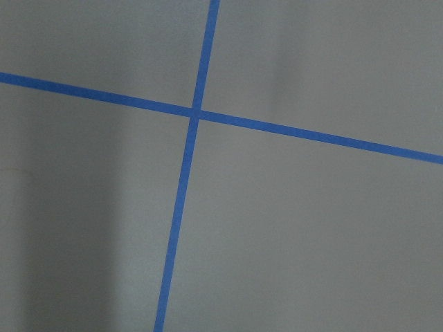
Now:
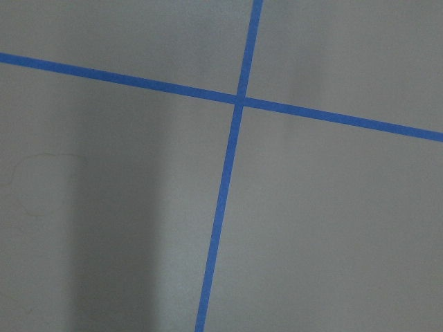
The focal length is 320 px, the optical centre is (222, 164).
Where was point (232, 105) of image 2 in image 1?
[188, 118]
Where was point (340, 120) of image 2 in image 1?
[294, 133]
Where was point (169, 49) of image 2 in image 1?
[121, 60]
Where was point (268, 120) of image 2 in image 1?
[223, 133]
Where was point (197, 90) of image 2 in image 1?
[151, 102]
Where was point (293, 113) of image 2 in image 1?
[248, 126]
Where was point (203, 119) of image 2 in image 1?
[157, 132]
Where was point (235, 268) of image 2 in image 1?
[192, 280]
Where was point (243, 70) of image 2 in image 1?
[198, 83]
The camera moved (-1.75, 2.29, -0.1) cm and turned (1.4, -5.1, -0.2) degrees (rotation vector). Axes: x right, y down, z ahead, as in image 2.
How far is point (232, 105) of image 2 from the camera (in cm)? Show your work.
Match in image 1: (188, 118)
Lens distortion: small
With the camera's turn undone = (188, 118) rotated by (-1.4, 5.1, 0.2) degrees = (217, 126)
Parallax in y = 126 - 105 = 21 px
Pixels from centre = 126 - 164 = -38 px
Depth = (focal length * move down - pixels from centre * move ahead) / parallax = (320 * 2.29 - (-38) * (-0.1)) / 21 = (732.8 - 3.8) / 21 = 729 / 21 = 34.7 cm
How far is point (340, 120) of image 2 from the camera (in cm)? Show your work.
Match in image 1: (294, 133)
Lens distortion: small
With the camera's turn undone = (294, 133) rotated by (-1.4, 5.1, 0.2) degrees = (325, 141)
Parallax in y = 141 - 120 = 21 px
Pixels from centre = 141 - 164 = -23 px
Depth = (focal length * move down - pixels from centre * move ahead) / parallax = (320 * 2.29 - (-23) * (-0.1)) / 21 = (732.8 - 2.3) / 21 = 730.5 / 21 = 34.8 cm
